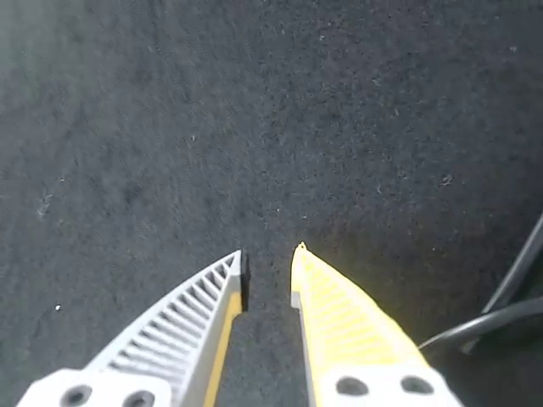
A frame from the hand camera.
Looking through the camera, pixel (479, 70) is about 152 millimeters away.
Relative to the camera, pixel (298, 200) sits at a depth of 164 millimeters.
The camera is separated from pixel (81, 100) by 217 millimeters.
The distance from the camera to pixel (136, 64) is 211 millimeters.
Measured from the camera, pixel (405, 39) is 165 millimeters away.
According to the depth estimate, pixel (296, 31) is 183 millimeters from the camera.
